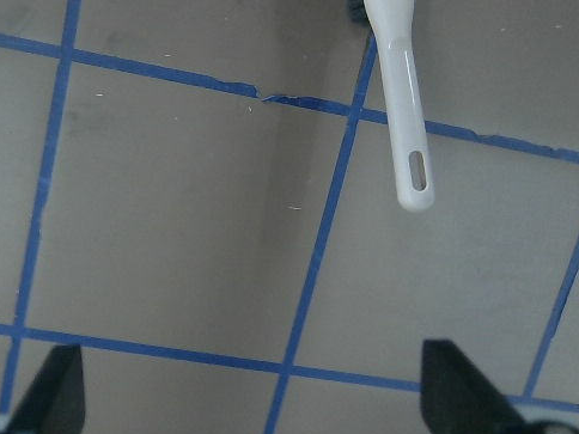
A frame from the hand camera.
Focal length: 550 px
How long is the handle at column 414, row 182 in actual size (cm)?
around 12.4 cm
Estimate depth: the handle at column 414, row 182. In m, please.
around 0.403 m
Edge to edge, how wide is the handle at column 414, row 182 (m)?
around 0.023 m
